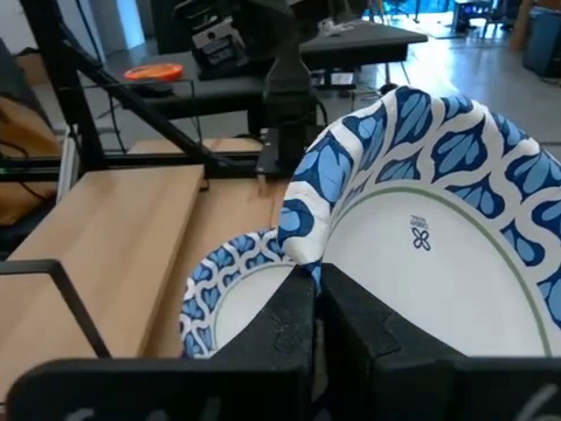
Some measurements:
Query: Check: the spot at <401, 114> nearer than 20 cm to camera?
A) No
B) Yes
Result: B) Yes
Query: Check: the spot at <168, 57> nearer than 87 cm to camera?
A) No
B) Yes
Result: A) No
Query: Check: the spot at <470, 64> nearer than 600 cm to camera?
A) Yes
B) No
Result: A) Yes
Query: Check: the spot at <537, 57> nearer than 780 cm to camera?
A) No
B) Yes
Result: B) Yes
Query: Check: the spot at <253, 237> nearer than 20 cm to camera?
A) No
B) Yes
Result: A) No
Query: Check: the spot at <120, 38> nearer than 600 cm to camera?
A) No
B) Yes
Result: B) Yes
